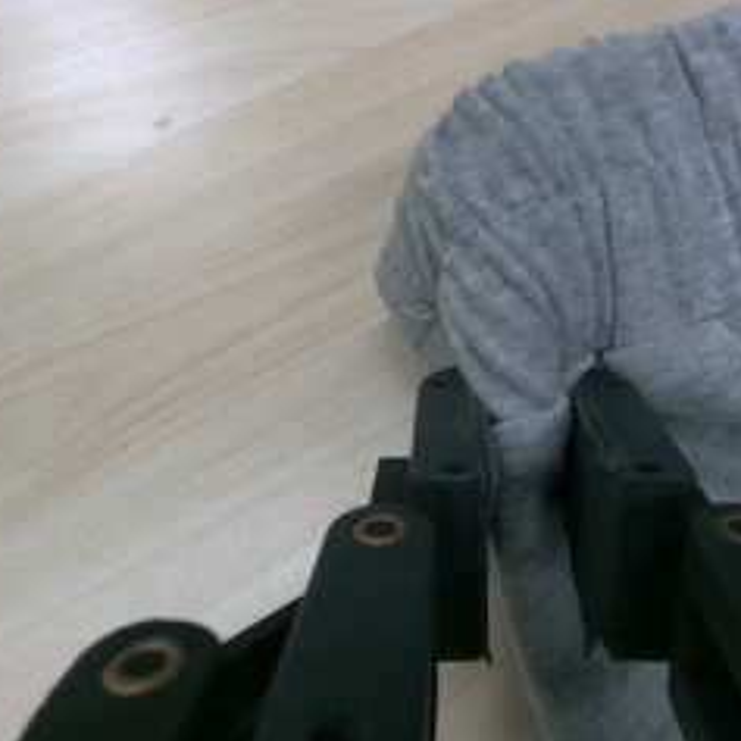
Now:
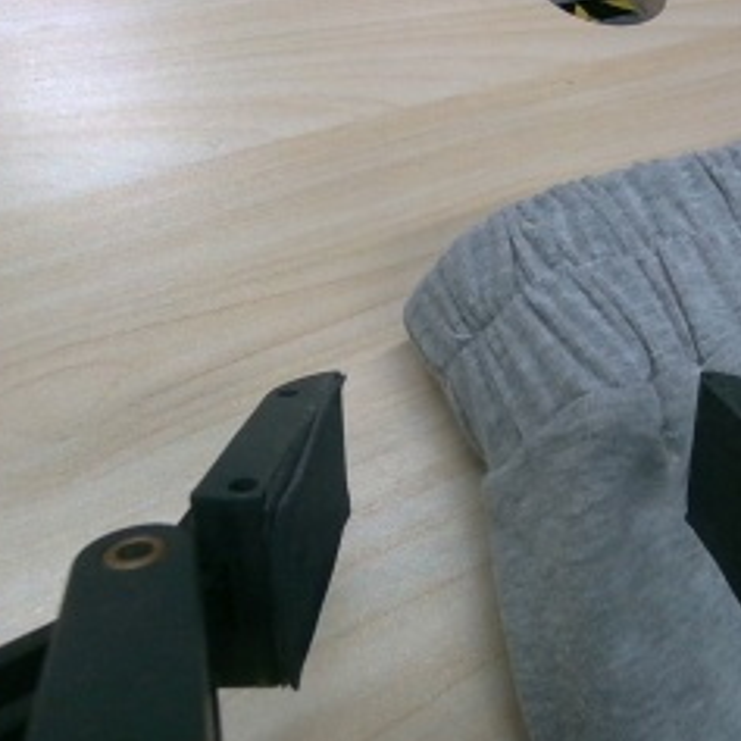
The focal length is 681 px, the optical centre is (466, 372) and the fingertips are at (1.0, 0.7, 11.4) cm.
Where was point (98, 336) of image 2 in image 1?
[56, 352]
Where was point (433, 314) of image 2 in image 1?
[397, 286]
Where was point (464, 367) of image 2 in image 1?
[437, 348]
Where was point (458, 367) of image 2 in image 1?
[432, 347]
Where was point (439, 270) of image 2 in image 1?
[392, 234]
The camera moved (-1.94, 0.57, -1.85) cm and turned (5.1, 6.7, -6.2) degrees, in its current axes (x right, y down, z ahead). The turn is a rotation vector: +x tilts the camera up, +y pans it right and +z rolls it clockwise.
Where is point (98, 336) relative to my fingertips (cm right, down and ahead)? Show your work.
Same point in image 1: (56, 352)
Lens distortion: small
Corrected for the turn = (56, 352) rotated by (-5.1, -6.7, 6.2) degrees = (-59, 361)
Disparity in x = -59 − 98 = -157 px
Pixels from centre = -59 − 466 = -525 px
Depth = (focal length × move right − pixels from centre × move ahead) / disparity = (681 × (-1.94) − (-525) × (-1.85)) / (-157) = (-1321.14 − 971.25) / (-157) = -2292.39 / (-157) = 14.6 cm
Right of the camera = (x − centre x) × depth / focal length = (98 − 466) × 14.6 / 681 = -7.9 cm
Down from the camera = (y − centre y) × depth / focal length = (336 − 372) × 14.6 / 681 = -0.8 cm
Offset = (right, down, depth) − fingertips = (-7.9, -0.8, 14.6) − (1.0, 0.7, 11.4) = (-8.9, -1.5, 3.2) cm
Is that point where the fingertips would close? no
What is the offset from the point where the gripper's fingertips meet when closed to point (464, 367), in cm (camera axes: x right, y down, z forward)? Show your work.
Same point in image 1: (437, 348)
Lens distortion: small
Corrected for the turn = (437, 348) rotated by (-5.1, -6.7, 6.2) degrees = (356, 401)
Disparity in x = 356 − 464 = -108 px
Pixels from centre = 356 − 466 = -110 px
Depth = (focal length × move right − pixels from centre × move ahead) / disparity = (681 × (-1.94) − (-110) × (-1.85)) / (-108) = (-1321.14 − 203.5) / (-108) = -1524.64 / (-108) = 14.1 cm
Right of the camera = (x − centre x) × depth / focal length = (464 − 466) × 14.1 / 681 = 0.0 cm
Down from the camera = (y − centre y) × depth / focal length = (367 − 372) × 14.1 / 681 = -0.1 cm
Offset = (right, down, depth) − fingertips = (0.0, -0.1, 14.1) − (1.0, 0.7, 11.4) = (-1.0, -0.8, 2.7) cm
Is that point where the fingertips would close? no
